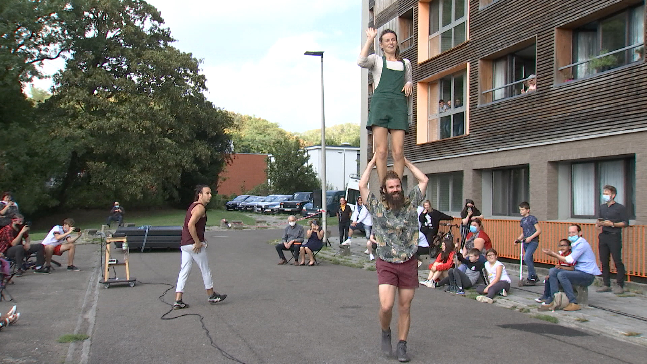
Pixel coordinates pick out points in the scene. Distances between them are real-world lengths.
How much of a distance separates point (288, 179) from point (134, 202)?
831 inches

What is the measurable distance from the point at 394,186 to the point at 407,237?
0.53 m

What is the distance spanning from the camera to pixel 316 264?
53.8 feet

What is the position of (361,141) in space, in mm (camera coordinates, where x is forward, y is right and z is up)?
(28078, 1783, 1943)

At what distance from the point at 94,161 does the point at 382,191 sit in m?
38.3

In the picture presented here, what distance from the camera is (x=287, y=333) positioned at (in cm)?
747

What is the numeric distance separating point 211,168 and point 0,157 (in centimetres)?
2193

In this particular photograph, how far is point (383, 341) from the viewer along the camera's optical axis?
628 centimetres

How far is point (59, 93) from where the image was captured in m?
38.7

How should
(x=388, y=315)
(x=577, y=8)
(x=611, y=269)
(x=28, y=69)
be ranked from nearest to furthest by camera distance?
(x=388, y=315)
(x=611, y=269)
(x=577, y=8)
(x=28, y=69)

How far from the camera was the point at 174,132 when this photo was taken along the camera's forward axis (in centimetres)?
4228

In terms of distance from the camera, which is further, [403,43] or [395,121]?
[403,43]

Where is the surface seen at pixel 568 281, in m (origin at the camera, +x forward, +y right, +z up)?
(9.33, 3.87, -1.58)

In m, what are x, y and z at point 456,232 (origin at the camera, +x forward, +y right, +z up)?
(16.95, 3.80, -1.45)

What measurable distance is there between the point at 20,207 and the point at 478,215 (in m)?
29.8

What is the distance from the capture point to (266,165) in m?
78.4

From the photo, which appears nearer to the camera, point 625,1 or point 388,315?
point 388,315

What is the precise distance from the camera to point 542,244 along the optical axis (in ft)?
46.4

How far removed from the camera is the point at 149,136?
39.6m

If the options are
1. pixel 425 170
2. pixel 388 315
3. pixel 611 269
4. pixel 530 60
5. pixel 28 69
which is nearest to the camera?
pixel 388 315

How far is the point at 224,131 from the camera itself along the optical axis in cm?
5128

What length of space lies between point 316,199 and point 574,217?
10.7 metres

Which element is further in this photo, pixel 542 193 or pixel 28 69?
pixel 28 69
